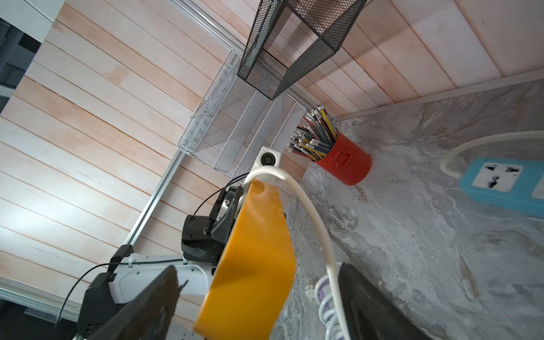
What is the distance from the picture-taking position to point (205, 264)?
325mm

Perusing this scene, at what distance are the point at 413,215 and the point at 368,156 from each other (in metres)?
0.17

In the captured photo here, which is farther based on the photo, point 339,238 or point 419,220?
point 339,238

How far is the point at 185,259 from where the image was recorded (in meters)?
0.33

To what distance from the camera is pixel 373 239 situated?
36.6 centimetres

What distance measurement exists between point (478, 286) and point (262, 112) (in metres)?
0.59

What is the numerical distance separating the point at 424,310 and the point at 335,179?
33.2 cm

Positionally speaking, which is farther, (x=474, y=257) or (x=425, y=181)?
(x=425, y=181)

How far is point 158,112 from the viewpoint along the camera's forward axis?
65.4cm

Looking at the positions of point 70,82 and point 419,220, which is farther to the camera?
point 70,82

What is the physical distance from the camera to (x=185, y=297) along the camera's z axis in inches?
28.50

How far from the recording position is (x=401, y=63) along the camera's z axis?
415 mm

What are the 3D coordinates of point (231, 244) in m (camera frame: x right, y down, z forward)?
(-0.013, 0.031, 0.083)

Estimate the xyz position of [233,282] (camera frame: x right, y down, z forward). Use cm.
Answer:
(-1.2, 4.5, 8.1)

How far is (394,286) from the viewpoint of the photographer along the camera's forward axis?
0.987ft

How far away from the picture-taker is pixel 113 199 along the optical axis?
0.65m

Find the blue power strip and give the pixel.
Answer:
[500,185]

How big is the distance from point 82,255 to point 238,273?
2.799 ft
